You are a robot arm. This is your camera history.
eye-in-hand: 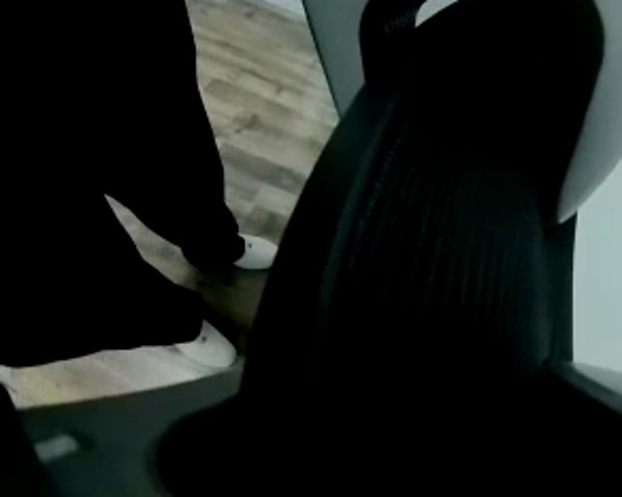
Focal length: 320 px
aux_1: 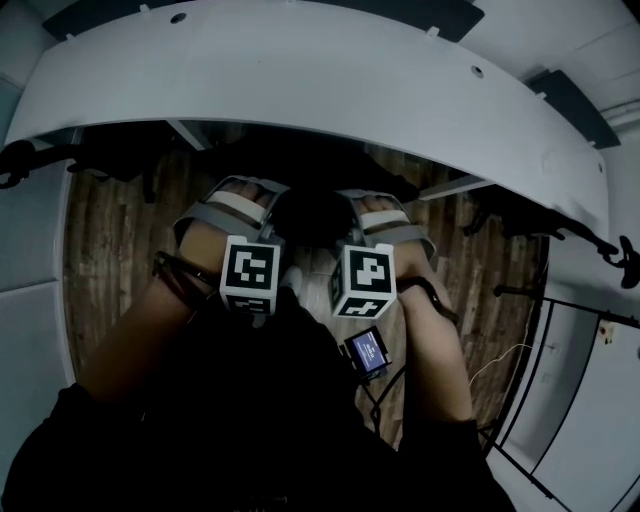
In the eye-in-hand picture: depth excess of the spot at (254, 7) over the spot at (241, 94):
0.23 m.
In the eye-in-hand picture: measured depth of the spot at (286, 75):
1.48 m.
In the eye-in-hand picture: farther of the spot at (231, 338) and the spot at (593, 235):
The spot at (231, 338).
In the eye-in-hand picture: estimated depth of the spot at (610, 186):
0.52 m.
